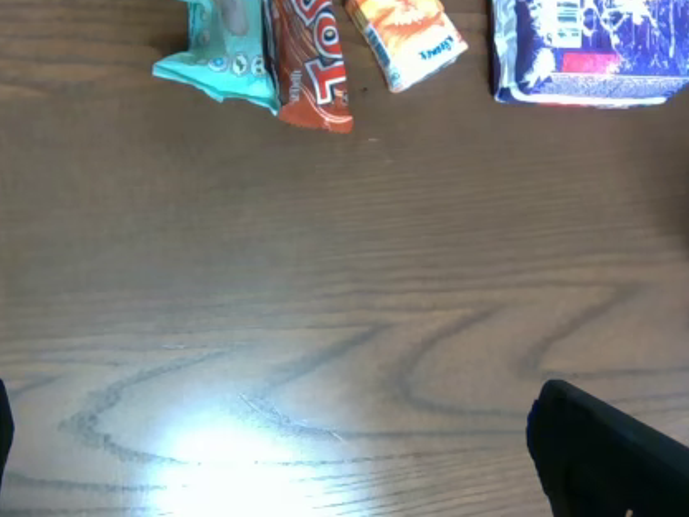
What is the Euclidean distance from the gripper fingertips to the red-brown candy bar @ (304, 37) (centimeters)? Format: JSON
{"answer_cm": 28.5}
